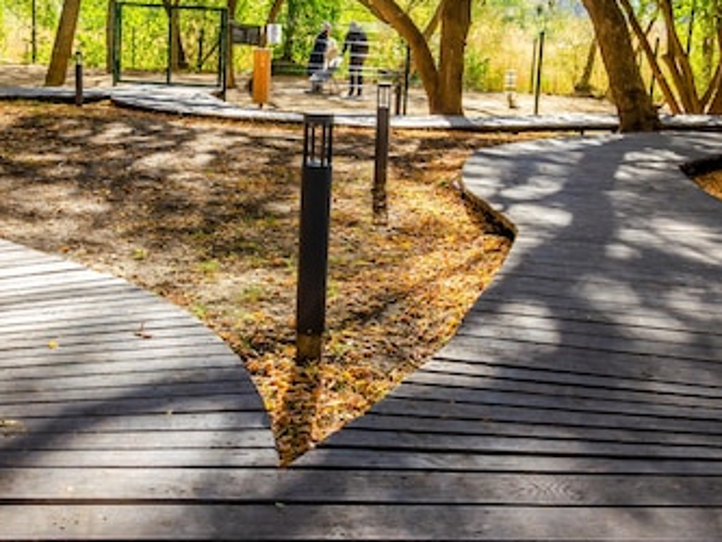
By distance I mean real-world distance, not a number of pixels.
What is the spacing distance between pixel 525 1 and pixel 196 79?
21333mm

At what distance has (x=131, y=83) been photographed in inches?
658

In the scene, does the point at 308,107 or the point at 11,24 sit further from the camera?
the point at 11,24

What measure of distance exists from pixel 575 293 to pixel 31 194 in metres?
4.32

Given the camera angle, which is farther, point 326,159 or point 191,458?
point 326,159

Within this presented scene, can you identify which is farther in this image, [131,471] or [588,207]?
[588,207]

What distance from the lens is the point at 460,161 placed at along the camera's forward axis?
9731mm

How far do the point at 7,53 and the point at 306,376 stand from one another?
1416 inches

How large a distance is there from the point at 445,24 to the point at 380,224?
28.6 feet

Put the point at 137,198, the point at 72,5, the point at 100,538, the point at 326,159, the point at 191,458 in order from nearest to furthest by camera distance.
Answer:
1. the point at 100,538
2. the point at 191,458
3. the point at 326,159
4. the point at 137,198
5. the point at 72,5

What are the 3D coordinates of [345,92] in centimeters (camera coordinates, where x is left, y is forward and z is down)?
(31, 2035, -363)

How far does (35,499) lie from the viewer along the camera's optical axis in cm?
247

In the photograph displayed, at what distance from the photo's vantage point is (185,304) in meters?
4.68

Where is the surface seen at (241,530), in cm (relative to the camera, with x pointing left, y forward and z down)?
(28, 237, 61)

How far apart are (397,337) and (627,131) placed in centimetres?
886

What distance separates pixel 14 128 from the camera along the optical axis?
10.3 meters

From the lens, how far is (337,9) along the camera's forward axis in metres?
33.0

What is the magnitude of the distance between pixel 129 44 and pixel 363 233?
27.3m

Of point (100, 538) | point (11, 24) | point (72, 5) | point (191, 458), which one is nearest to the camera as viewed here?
point (100, 538)

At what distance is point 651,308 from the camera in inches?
173

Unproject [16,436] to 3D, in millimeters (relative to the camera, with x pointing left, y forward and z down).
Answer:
(975, 2829, 469)

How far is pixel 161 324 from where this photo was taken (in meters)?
3.92

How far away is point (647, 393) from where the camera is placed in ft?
11.2
